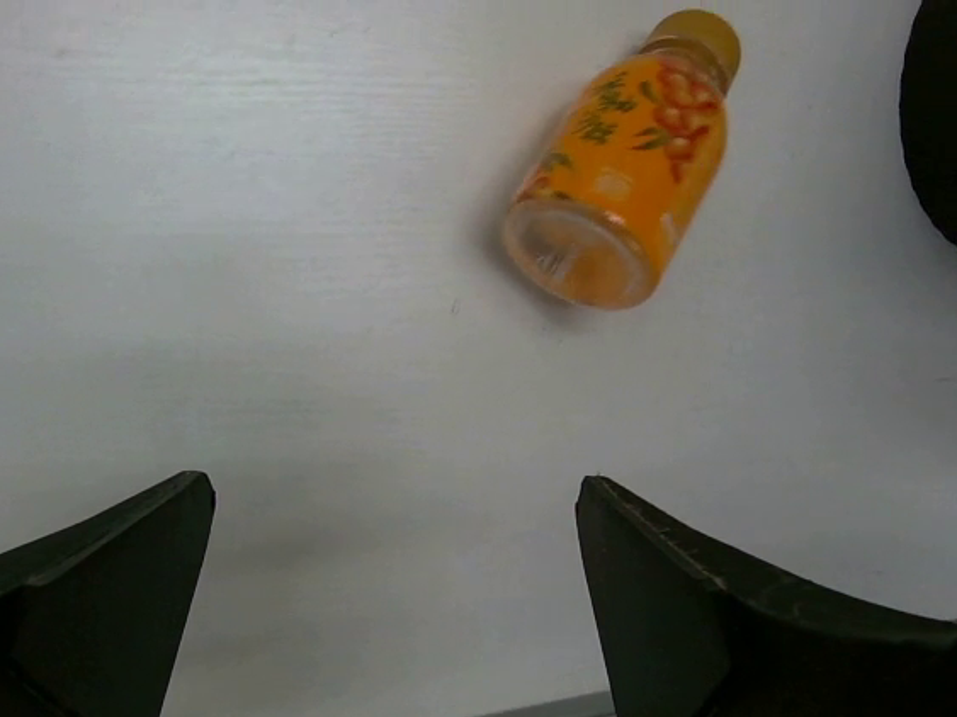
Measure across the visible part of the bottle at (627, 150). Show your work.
True size ≈ 5.8 cm
Edges: (566, 118), (704, 191)
Apparent size = √((704 - 566)² + (191 - 118)²) = 156 px
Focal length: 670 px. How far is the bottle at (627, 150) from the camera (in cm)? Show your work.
Distance from the camera = focal length · true size / apparent size = 670 · 5.8 / 156 = 24.9 cm
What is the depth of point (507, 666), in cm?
32.8
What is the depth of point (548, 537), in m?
0.321
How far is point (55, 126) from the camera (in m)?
0.232
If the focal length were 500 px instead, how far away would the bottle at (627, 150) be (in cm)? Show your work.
Distance from the camera = focal length · true size / apparent size = 500 · 5.8 / 156 = 18.6 cm
